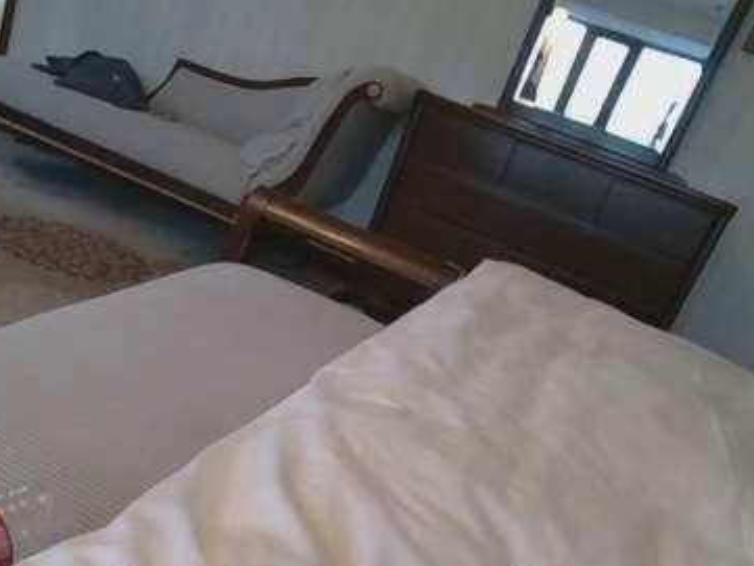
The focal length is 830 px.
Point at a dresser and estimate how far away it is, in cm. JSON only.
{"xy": [485, 186], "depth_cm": 286.2}
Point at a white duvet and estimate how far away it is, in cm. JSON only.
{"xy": [527, 433], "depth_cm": 79.7}
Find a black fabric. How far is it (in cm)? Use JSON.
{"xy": [95, 74], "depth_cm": 337.5}
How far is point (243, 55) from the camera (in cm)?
343.8
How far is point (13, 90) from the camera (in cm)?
313.1
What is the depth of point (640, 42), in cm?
293.0
